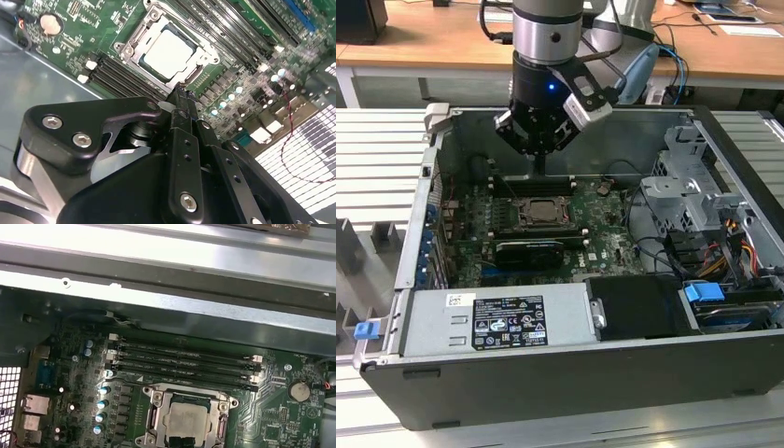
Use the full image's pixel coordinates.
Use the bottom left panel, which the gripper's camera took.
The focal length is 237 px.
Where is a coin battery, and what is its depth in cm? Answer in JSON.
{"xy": [299, 390], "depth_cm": 24.6}
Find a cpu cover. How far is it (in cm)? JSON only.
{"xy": [154, 415], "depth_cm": 24.8}
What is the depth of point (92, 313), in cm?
20.5
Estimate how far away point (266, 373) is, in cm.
25.3
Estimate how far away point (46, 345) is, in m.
0.233
